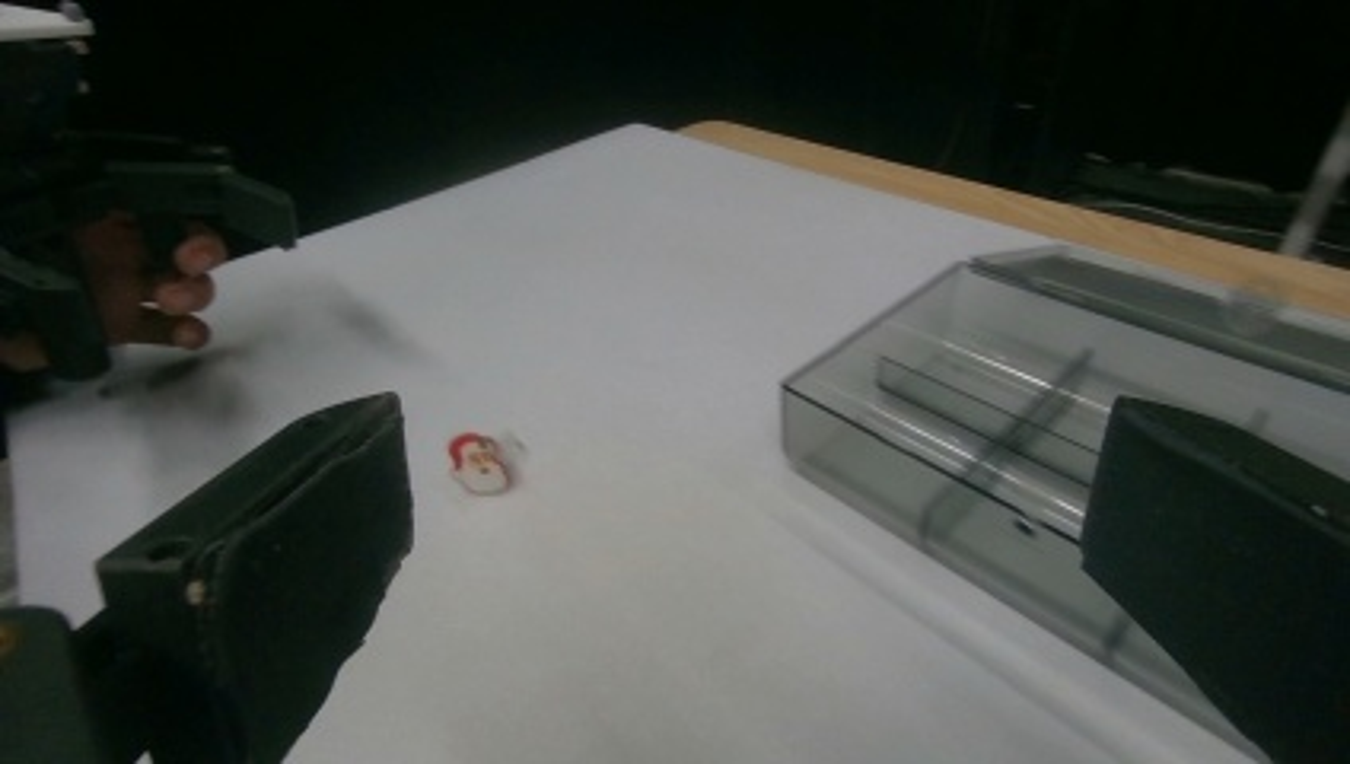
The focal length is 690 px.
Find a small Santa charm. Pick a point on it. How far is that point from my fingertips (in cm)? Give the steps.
Where the fingertips would meet: pixel (728, 421), depth ≈ 11.2 cm
Small Santa charm: pixel (479, 472), depth ≈ 27.4 cm
Ahead = object depth − fingertip depth = 27.4 − 11.2 = 16.2 cm
Right of the fingertips ≈ -8.6 cm
Down from the fingertips ≈ 3.0 cm
Straight-line distance = √(ahead² + right² + down²) = √(16.2² + (-8.6)² + 3.0²) = 18.6 cm
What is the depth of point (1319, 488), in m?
0.066
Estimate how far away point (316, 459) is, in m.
0.071
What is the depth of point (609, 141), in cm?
62.8
